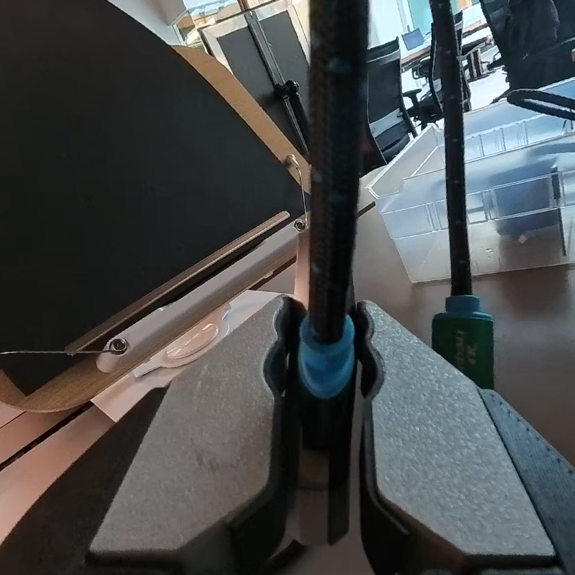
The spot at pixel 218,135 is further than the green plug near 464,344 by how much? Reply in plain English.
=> Something like 11.7 inches.
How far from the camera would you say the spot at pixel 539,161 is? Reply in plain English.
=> I'd estimate 11.9 inches.
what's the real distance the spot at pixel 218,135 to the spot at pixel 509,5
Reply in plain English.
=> Just about 77.9 inches.
